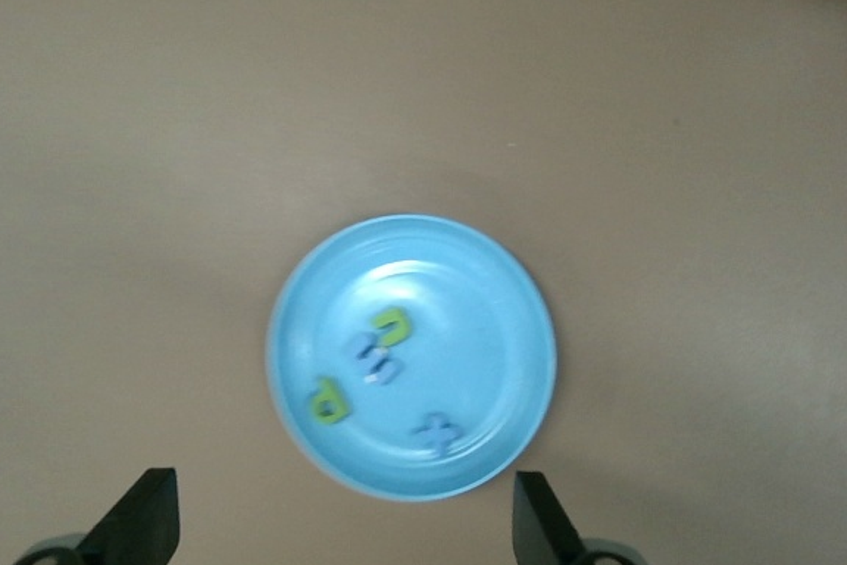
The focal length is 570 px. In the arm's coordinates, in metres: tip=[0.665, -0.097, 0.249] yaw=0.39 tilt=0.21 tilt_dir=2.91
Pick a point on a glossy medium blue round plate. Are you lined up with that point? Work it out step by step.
Glossy medium blue round plate: at (411, 353)
Spot straight below the gripper: (428, 384)
Offset right in the picture: about -0.012 m
Offset up in the picture: about 0.022 m
Picture right, in the arm's axes = (cos(yaw), sin(yaw)) = (cos(0.39), sin(0.39)) = (0.925, 0.380)
Picture up, in the arm's axes = (-sin(yaw), cos(yaw)) = (-0.380, 0.925)
Move = offset right * picture right + offset up * picture up = -0.012 * (0.925, 0.380) + 0.022 * (-0.380, 0.925) = (-0.019, 0.016) m
Goal = tip + move = (0.665, -0.097) + (-0.019, 0.016) = (0.646, -0.081) m
Length of the move = sqrt((-0.019)^2 + 0.016^2) = 0.025 m
Lined up (within 0.02 m)? 0.025 >= 0.02, so no
